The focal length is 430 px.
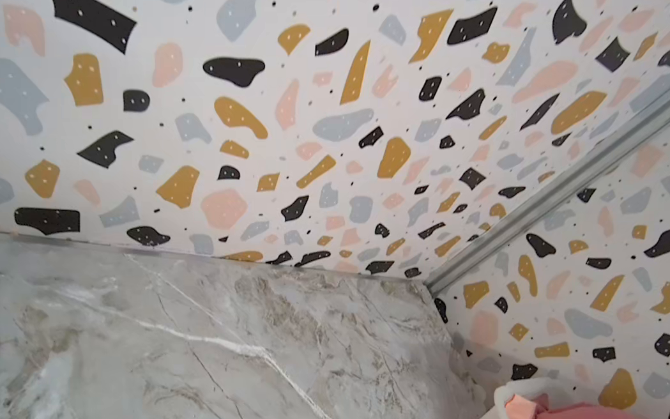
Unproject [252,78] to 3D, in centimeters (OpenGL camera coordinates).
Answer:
(-7.3, 10.0, -38.3)

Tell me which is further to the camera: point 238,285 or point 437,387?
point 437,387

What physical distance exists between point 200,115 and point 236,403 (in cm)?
25.6

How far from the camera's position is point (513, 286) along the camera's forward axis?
770mm

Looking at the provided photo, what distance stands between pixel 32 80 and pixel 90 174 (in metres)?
0.093

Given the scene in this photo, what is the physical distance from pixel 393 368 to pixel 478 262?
0.300m

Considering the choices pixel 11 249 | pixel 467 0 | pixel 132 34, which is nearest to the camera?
pixel 132 34

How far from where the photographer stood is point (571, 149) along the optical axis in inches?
27.07

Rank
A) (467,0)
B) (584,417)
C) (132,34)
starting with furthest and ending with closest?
1. (584,417)
2. (467,0)
3. (132,34)

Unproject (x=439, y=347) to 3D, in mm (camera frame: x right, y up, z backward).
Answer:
(167, -214, -703)

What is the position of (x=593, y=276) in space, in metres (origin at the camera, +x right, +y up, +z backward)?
(0.384, -0.101, -0.700)

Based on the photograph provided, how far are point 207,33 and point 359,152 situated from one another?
0.218 metres

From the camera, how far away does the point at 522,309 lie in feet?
2.479

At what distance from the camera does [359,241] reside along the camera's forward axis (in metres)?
0.651

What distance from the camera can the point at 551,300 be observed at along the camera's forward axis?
728mm

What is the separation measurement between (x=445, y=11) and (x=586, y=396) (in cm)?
56.6

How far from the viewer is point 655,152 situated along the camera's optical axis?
0.686m

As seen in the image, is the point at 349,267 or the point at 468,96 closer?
the point at 468,96

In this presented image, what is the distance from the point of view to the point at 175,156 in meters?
0.404

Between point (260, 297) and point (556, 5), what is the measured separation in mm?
401

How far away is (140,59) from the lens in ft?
1.081

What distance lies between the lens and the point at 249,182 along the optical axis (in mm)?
471

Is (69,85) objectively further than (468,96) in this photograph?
No
